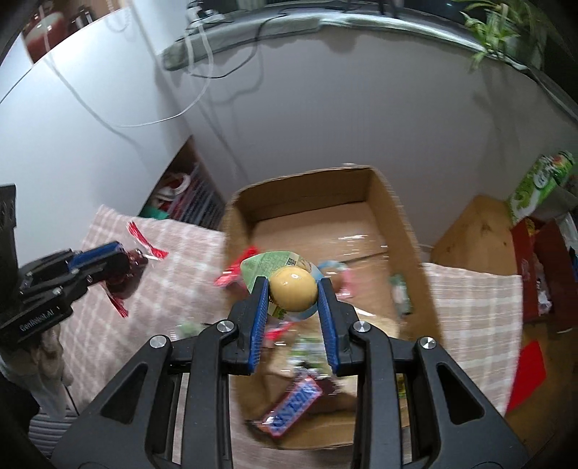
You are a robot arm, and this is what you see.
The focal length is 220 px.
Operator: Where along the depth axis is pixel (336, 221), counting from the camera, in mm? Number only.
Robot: 268
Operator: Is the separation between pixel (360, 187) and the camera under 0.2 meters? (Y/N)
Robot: N
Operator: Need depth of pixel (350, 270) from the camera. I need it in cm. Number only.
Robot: 23.6
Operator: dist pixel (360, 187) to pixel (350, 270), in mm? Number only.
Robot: 99
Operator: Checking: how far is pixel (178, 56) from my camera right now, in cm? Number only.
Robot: 38.4
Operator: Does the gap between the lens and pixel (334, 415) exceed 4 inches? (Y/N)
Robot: Y
